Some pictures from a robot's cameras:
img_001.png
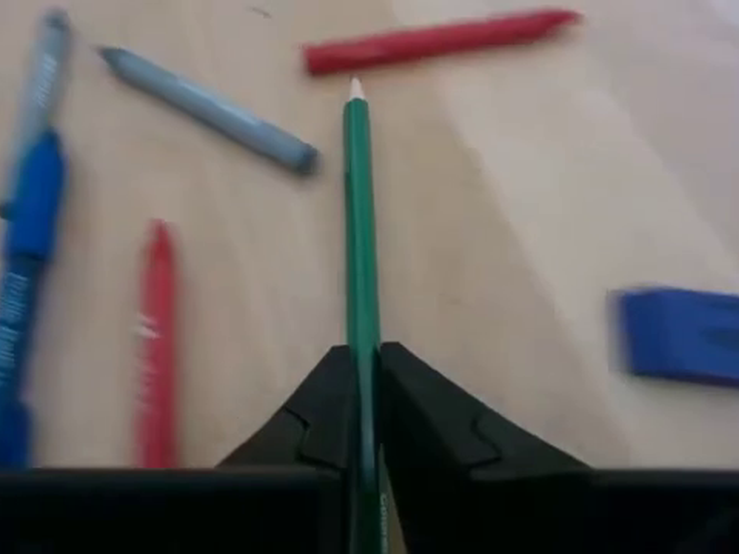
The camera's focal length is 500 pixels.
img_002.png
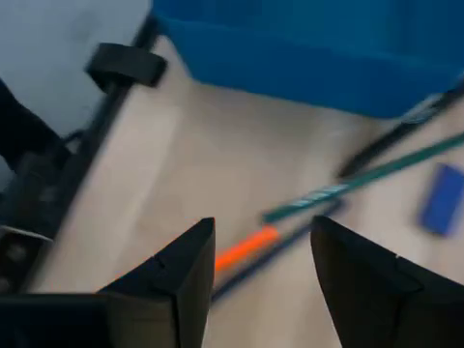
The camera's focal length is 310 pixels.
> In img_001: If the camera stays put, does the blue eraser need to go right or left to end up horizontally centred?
Left.
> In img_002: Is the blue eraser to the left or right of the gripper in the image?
Right.
